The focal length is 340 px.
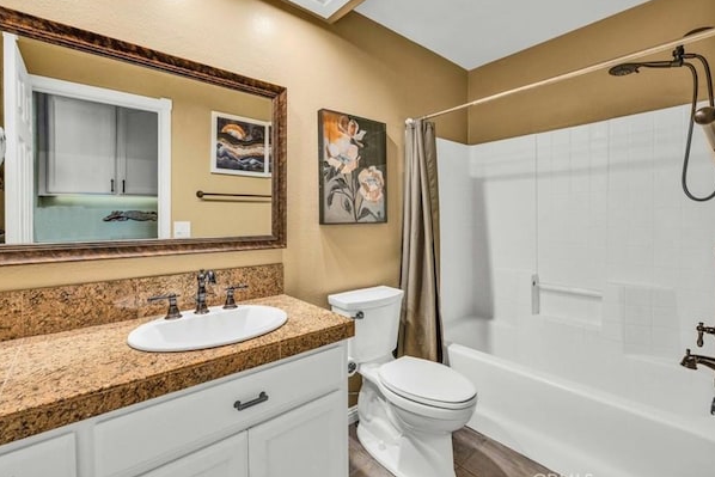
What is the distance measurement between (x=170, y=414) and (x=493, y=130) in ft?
9.00

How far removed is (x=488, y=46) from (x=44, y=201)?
2.68 m

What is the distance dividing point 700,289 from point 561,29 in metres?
1.77

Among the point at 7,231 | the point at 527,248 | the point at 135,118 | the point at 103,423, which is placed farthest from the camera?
the point at 527,248

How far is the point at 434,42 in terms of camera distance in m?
2.35

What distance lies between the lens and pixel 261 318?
133 centimetres

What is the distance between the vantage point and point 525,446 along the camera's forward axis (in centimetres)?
174

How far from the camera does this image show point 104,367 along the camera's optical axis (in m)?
0.86

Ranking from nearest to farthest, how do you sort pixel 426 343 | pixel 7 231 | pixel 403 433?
pixel 7 231
pixel 403 433
pixel 426 343

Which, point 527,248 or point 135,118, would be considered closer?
point 135,118

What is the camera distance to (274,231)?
5.40 feet

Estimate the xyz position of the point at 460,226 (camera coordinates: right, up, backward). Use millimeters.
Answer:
(816, 95, -2663)

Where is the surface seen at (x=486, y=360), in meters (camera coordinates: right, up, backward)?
(0.73, -0.69, -1.92)

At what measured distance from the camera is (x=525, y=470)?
64.9 inches

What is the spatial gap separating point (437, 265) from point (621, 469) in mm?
1255

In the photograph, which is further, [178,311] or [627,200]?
[627,200]

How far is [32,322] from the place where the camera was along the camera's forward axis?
1.09 m

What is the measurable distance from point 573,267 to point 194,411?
232 centimetres

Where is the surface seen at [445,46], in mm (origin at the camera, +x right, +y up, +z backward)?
(628, 1373, -2400)

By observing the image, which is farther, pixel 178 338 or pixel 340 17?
pixel 340 17

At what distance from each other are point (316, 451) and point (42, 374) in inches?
31.5

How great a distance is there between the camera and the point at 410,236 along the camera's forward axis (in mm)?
2088

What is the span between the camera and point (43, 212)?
3.66ft
